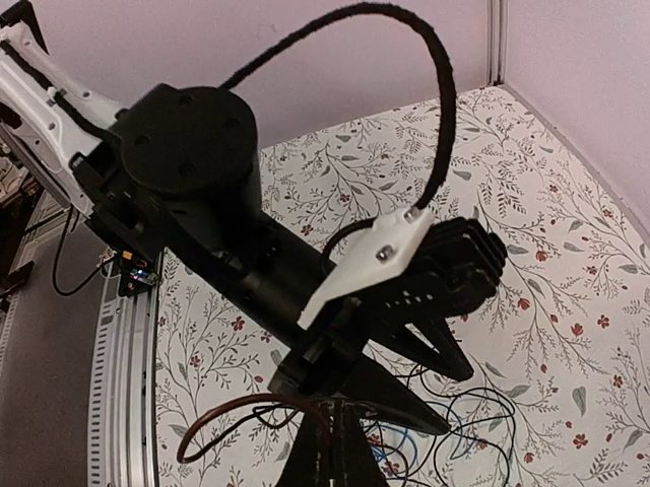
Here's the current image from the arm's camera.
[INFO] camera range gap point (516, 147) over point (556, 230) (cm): 10.4
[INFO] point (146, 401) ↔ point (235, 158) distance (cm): 41.2
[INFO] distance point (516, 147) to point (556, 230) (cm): 17.5
